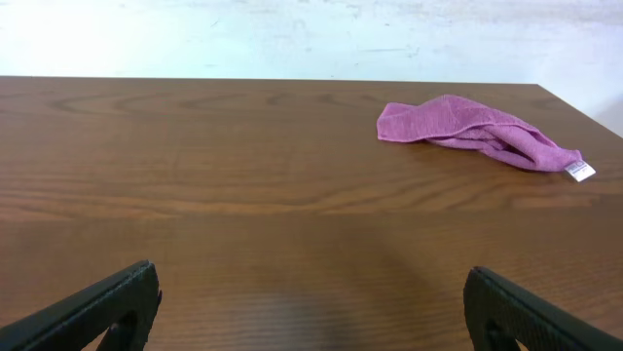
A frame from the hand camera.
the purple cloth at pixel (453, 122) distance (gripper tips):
39.6 centimeters
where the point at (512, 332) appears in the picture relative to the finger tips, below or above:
Below
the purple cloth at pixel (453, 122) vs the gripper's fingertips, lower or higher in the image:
Higher
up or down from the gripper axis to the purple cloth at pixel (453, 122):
Down
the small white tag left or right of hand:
Right
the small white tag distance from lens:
38.0 centimeters
